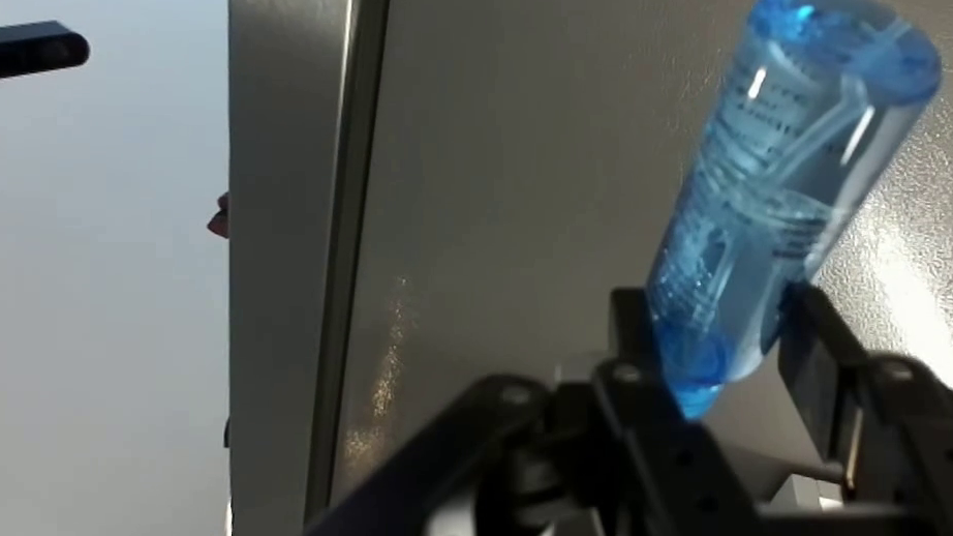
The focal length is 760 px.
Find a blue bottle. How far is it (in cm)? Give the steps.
Pixel: (770, 178)
Edge pixels: (695, 152), (836, 243)
Apparent span = √((836 − 695)² + (243 − 152)²) = 168 px
True span ≈ 3.2 cm
Depth = focal length × true span / apparent span = 760 × 3.2 / 168 = 14.5 cm
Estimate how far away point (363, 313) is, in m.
0.517
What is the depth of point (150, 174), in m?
2.375
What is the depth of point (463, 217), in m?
0.473
